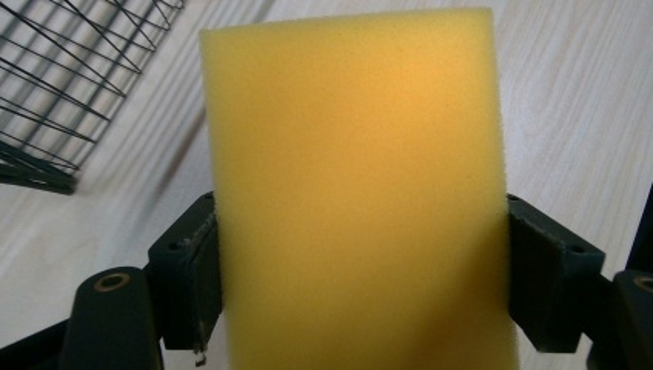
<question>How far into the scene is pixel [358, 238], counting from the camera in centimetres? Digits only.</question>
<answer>7.4</answer>
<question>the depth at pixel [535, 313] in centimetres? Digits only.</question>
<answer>7.2</answer>
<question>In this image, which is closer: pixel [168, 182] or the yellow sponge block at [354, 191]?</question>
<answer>yellow sponge block at [354, 191]</answer>
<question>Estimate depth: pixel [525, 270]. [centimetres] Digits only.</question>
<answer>7.6</answer>
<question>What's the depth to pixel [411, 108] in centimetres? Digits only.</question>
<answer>7.1</answer>
